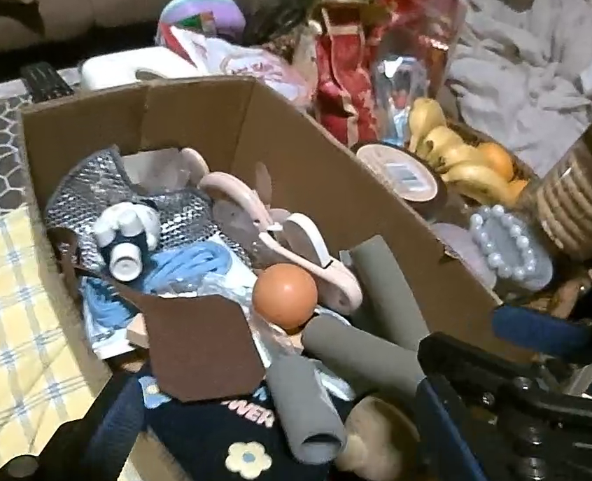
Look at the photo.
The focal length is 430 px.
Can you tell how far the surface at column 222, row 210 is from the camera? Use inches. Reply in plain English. Approximately 12.7 in.
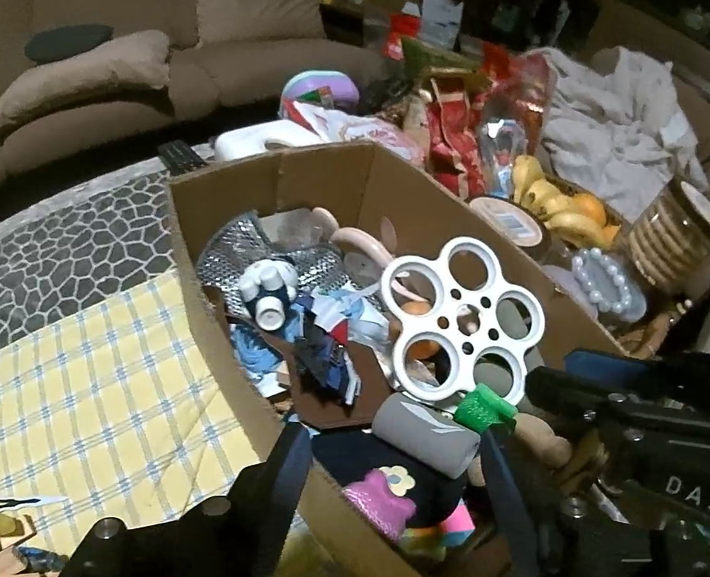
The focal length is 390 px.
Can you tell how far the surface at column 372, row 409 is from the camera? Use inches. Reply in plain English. Approximately 8.6 in.
